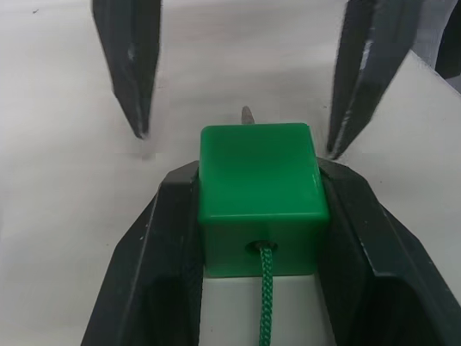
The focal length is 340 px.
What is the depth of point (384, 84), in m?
0.088
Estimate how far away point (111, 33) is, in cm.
9.0
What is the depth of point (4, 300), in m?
0.091
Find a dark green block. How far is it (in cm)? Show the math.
Location: (262, 190)
Endpoints: (200, 201), (324, 198)
Apparent size = sqrt((324 - 200)**2 + (201 - 198)**2) = 124 px
True size ~ 2.7 cm
Distance = focal length * true size / apparent size = 340 * 2.7 / 124 = 7.4 cm
